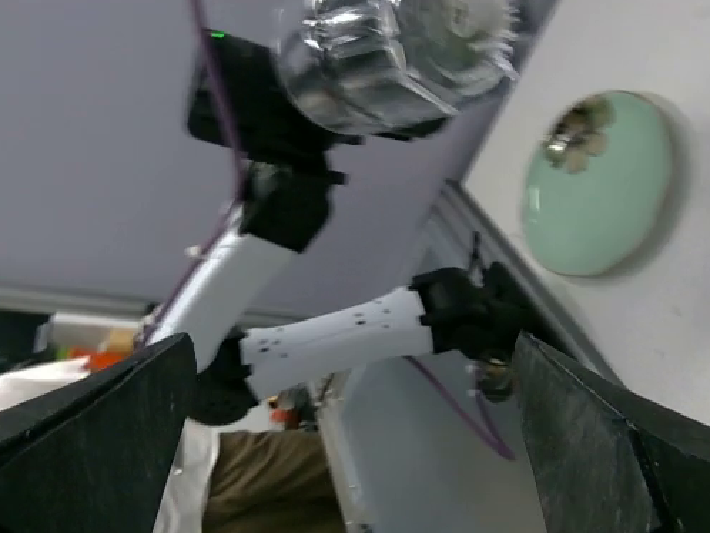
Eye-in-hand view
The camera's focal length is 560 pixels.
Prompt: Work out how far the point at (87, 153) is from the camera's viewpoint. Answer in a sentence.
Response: Looking through the camera, the point at (87, 153) is about 70.3 cm away.

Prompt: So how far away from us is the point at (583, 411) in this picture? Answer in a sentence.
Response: From where the picture was taken, the point at (583, 411) is about 9.7 cm away.

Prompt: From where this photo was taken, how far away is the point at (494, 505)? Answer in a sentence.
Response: The depth of the point at (494, 505) is 66.0 cm.

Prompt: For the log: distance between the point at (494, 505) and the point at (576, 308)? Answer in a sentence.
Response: The direct distance between the point at (494, 505) and the point at (576, 308) works out to 26.0 cm.

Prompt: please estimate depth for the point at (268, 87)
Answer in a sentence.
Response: The estimated depth of the point at (268, 87) from the camera is 36.6 cm.

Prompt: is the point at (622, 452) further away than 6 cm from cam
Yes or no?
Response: yes

